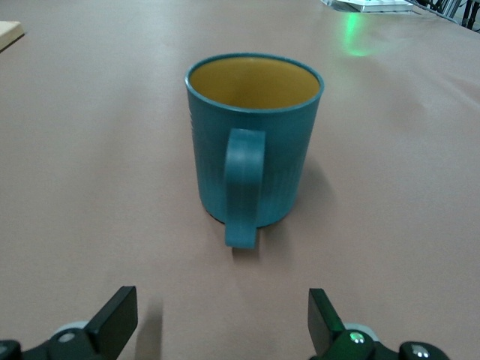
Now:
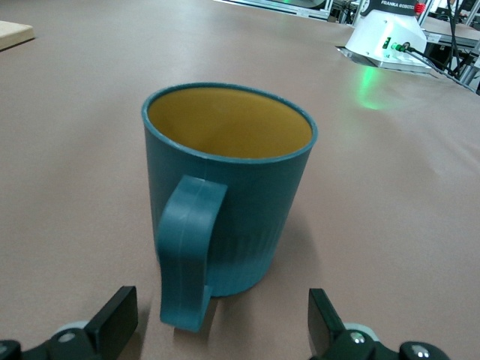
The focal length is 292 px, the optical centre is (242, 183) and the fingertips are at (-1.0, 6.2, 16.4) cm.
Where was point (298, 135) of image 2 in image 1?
[307, 86]
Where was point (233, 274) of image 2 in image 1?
[271, 205]
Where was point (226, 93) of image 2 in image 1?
[242, 60]
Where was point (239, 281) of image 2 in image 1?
[275, 211]
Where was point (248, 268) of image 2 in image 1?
[281, 199]
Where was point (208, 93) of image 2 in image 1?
[226, 61]
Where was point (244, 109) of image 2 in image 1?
[257, 71]
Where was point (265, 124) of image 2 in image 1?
[277, 82]
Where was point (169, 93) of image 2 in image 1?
[200, 66]
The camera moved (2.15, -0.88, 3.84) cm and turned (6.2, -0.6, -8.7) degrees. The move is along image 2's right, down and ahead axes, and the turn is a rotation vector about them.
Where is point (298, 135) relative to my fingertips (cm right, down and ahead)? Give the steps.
Match in image 1: (307, 86)
Lens distortion: small
Without the rotation = (307, 86) rotated by (-6.2, 0.6, 8.7) degrees = (320, 130)
Parallax in x = 320 − 298 = 22 px
Pixels from centre = 320 − 242 = 78 px
Depth = (focal length × move right − pixels from centre × move ahead) ÷ parallax = (292 × 2.15 − 78 × 3.84) ÷ 22 = (627.8 − 299.52) ÷ 22 = 328.28 ÷ 22 = 14.9 cm
Right of the camera = (x − centre x) × depth ÷ focal length = (298 − 242) × 14.9 ÷ 292 = 2.9 cm
Down from the camera = (y − centre y) × depth ÷ focal length = (135 − 183) × 14.9 ÷ 292 = -2.4 cm
From the fingertips = (right, down, depth) − fingertips = (2.9, -2.4, 14.9) − (-1.0, 6.2, 16.4) = (3.9, -8.6, -1.5) cm
Between the fingers? no
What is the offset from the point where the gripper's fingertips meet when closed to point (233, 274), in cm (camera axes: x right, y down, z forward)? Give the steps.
Match in image 1: (271, 205)
Lens distortion: small
Without the rotation = (271, 205) rotated by (-6.2, 0.6, 8.7) degrees = (268, 242)
Parallax in x = 268 − 233 = 35 px
Pixels from centre = 268 − 242 = 26 px
Depth = (focal length × move right − pixels from centre × move ahead) ÷ parallax = (292 × 2.15 − 26 × 3.84) ÷ 35 = (627.8 − 99.84) ÷ 35 = 527.96 ÷ 35 = 15.1 cm
Right of the camera = (x − centre x) × depth ÷ focal length = (233 − 242) × 15.1 ÷ 292 = -0.5 cm
Down from the camera = (y − centre y) × depth ÷ focal length = (274 − 183) × 15.1 ÷ 292 = 4.7 cm
From the fingertips = (right, down, depth) − fingertips = (-0.5, 4.7, 15.1) − (-1.0, 6.2, 16.4) = (0.5, -1.5, -1.3) cm
Between the fingers? maybe
